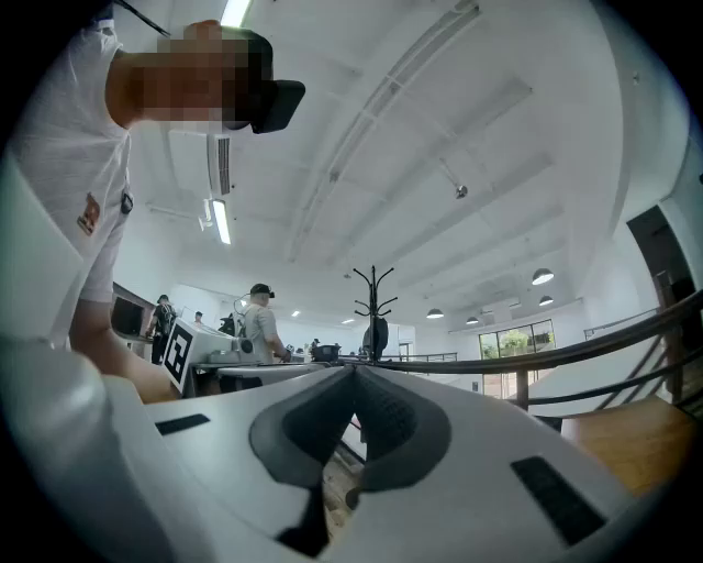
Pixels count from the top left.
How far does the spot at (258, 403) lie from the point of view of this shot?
5.1 centimeters
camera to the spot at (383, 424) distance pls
7.4 centimeters
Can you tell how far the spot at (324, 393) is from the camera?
7.4 centimeters
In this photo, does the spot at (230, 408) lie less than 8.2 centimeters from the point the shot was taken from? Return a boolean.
true
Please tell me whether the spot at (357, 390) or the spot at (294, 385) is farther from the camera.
the spot at (357, 390)
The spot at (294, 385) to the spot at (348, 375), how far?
3.6 centimeters
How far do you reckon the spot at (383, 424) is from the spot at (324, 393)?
3.9 centimeters
